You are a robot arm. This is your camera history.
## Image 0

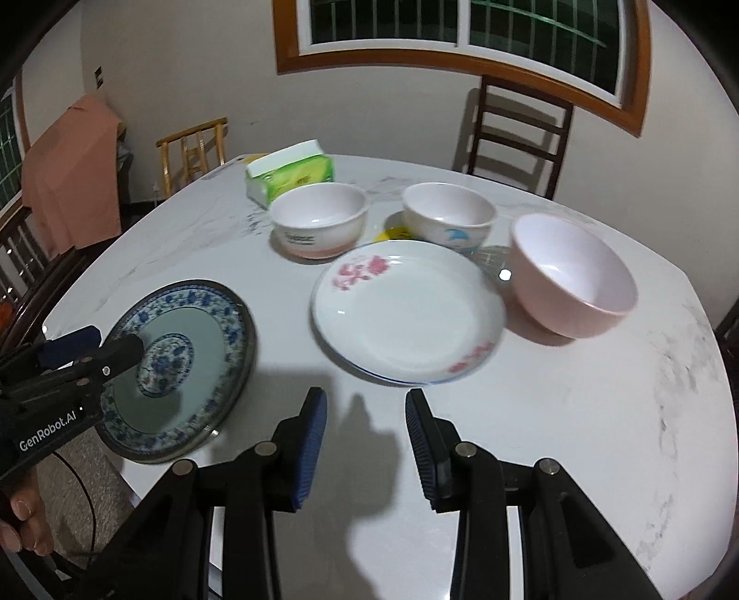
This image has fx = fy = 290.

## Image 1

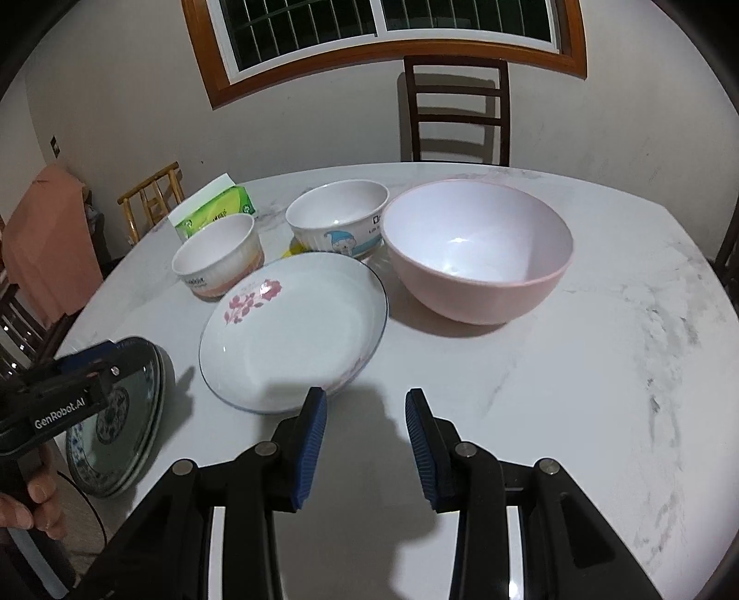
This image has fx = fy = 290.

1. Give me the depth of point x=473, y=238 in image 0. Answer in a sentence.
It's about 27.9 cm away.
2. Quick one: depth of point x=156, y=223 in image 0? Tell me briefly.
Close to 44.3 cm.
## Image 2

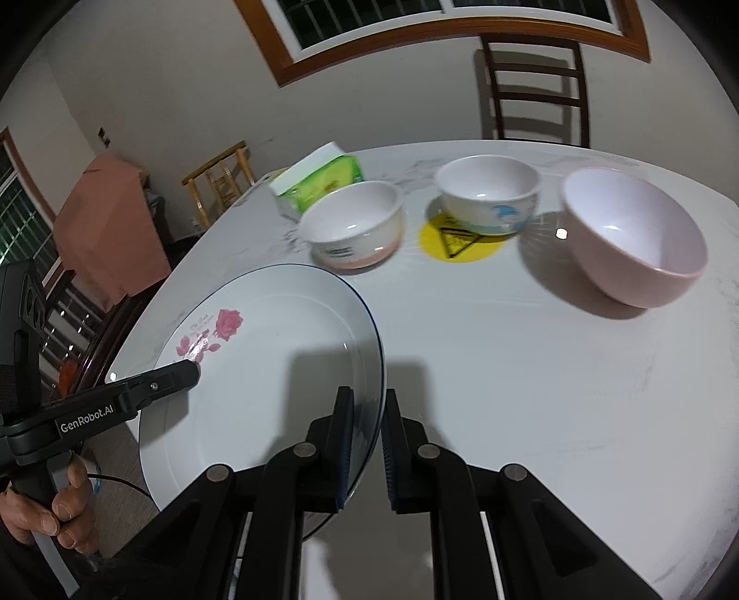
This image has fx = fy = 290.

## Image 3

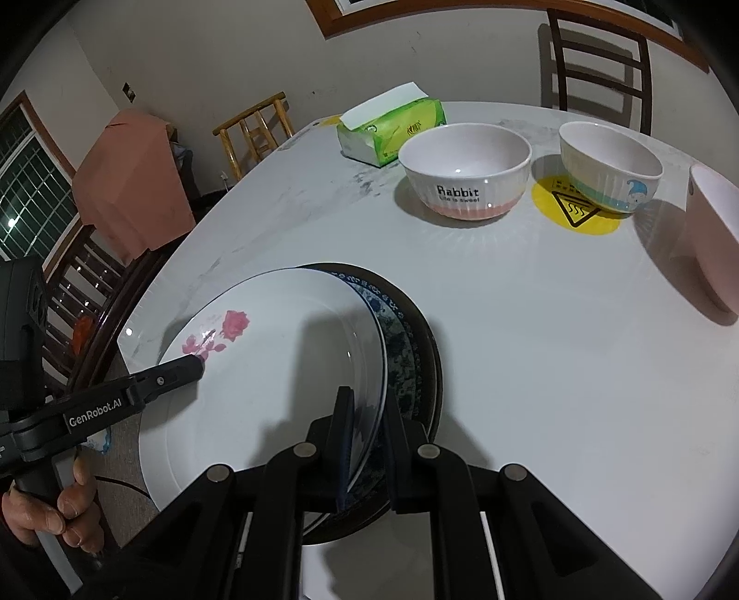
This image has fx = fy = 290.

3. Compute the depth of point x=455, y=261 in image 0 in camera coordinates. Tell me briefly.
Looks like 28.3 cm.
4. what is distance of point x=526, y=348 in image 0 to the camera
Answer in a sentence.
Its depth is about 24.1 cm.
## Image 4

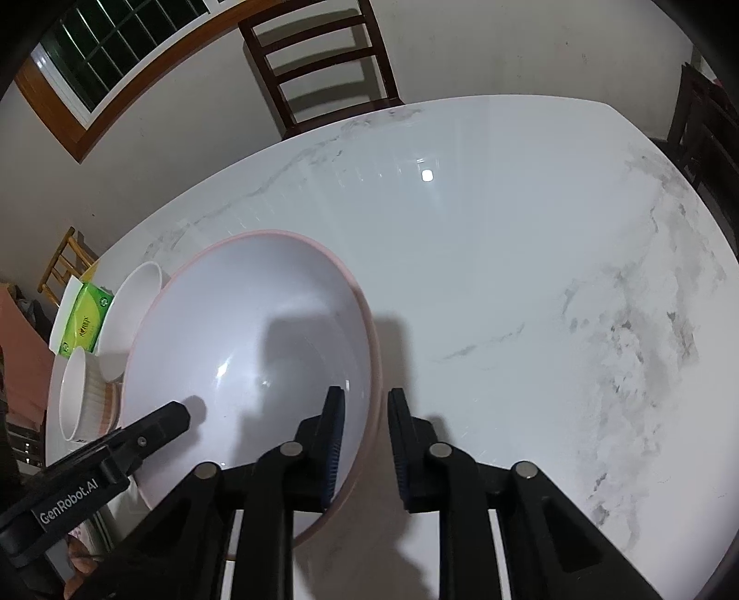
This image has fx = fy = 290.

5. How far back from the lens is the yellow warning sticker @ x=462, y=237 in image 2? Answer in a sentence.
That's 29.1 cm.
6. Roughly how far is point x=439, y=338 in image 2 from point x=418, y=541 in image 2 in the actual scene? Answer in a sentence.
That's roughly 15.6 cm.
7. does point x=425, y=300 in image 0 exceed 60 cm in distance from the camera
no
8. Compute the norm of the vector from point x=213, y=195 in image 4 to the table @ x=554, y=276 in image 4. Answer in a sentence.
The distance is about 41.6 cm.
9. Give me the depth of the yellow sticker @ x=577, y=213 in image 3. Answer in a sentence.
It's roughly 19.4 cm from the lens.
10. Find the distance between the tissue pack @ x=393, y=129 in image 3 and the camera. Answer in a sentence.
I'd estimate 29.6 cm.
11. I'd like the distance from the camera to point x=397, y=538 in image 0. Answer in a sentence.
It's 14.5 cm away.
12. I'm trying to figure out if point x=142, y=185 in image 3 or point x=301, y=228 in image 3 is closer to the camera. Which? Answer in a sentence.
Pretty sure it's point x=301, y=228 in image 3.
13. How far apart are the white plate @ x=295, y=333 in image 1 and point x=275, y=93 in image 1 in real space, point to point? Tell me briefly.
Estimated: 111.7 cm.
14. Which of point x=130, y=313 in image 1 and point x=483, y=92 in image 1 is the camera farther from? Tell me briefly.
Point x=483, y=92 in image 1, by depth.
